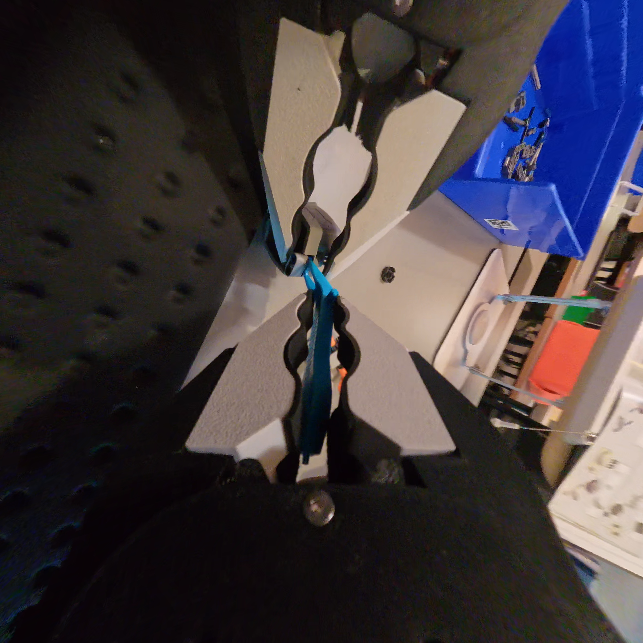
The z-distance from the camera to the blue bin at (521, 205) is 24.5 cm.
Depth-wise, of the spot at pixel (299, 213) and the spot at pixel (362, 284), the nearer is the spot at pixel (299, 213).
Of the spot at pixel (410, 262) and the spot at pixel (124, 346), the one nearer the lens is the spot at pixel (124, 346).
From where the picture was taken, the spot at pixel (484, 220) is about 34.0 cm away.
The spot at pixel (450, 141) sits 10.2 cm from the camera.
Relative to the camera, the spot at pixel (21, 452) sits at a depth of 11.2 cm.
